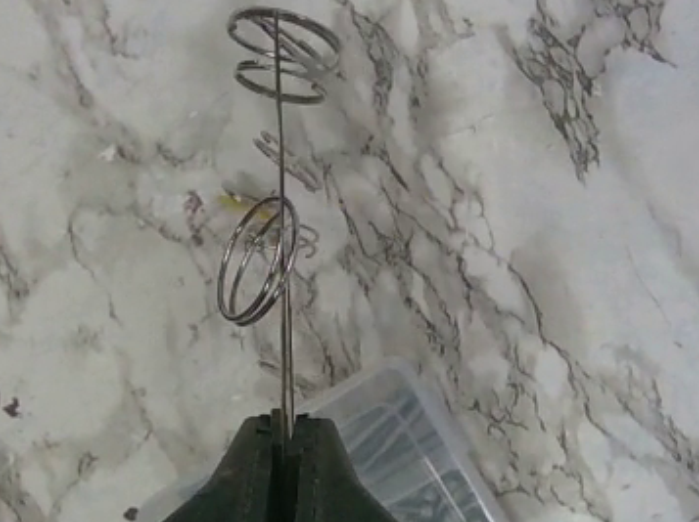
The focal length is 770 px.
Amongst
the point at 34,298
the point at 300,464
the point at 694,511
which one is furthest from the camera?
the point at 34,298

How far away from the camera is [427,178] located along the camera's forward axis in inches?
13.31

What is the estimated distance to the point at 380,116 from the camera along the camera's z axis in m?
0.341

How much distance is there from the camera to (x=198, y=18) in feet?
1.152

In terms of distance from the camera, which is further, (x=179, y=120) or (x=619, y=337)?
(x=179, y=120)

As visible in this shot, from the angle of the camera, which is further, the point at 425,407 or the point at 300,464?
the point at 425,407

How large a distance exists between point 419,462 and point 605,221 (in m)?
0.129

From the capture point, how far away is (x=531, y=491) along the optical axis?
33.3 centimetres

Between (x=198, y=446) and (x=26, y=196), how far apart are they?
0.144 meters

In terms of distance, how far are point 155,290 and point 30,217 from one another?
0.071m

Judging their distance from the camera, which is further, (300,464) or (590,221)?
(590,221)

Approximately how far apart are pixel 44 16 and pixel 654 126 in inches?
10.85

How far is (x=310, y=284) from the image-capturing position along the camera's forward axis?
0.345 metres

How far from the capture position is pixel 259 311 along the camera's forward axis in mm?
346

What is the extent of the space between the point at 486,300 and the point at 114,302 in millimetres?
171

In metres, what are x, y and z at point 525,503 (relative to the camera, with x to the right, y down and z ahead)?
(0.078, 0.107, 0.333)

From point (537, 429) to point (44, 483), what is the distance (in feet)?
0.778

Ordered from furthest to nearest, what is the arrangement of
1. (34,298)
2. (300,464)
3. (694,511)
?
(34,298), (694,511), (300,464)

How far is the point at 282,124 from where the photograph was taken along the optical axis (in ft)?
1.134

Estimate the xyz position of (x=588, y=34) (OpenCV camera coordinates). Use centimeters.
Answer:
(9.9, -9.3, 32.9)

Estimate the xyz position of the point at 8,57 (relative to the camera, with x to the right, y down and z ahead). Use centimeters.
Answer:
(-16.0, -9.5, 36.3)

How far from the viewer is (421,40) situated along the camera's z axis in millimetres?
338

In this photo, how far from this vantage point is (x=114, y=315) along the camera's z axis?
35.7cm
